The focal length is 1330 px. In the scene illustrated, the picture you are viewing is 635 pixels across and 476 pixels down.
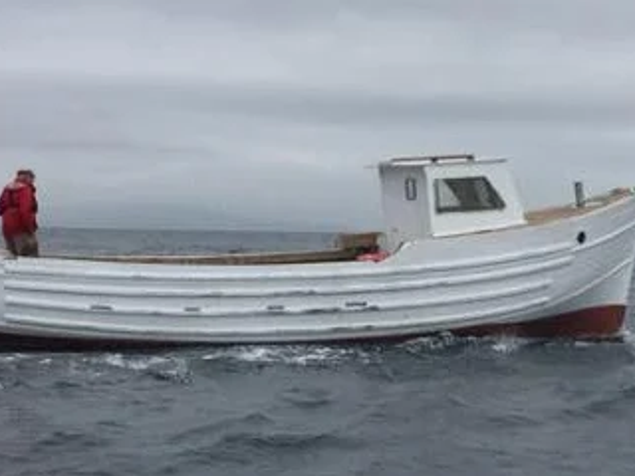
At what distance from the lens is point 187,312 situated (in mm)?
22785

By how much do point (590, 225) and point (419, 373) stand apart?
199 inches

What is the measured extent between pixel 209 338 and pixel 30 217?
144 inches

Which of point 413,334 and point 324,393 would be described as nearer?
point 324,393

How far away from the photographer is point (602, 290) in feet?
78.9

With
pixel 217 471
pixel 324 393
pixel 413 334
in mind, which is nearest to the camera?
pixel 217 471

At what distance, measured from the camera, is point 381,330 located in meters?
22.8

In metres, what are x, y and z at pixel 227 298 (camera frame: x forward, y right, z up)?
(22.62, -1.49, -1.03)

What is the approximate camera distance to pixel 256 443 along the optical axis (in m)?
14.7

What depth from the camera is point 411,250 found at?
73.9 ft

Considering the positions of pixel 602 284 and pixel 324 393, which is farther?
pixel 602 284

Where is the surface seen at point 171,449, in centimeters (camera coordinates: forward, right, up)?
(1448, -155, -228)

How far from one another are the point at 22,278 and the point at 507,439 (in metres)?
10.3

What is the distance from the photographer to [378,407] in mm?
17247

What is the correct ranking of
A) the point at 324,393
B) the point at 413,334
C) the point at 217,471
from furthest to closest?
the point at 413,334, the point at 324,393, the point at 217,471

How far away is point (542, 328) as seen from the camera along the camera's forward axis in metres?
23.9

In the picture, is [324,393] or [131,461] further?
[324,393]

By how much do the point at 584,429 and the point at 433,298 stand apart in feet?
24.0

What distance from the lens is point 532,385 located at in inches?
748

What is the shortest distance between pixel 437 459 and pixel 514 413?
3.05 m

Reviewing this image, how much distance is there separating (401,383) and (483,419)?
9.44 ft

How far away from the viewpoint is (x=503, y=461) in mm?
13904

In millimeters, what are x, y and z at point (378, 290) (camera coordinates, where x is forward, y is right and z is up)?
(22605, 1040, -899)
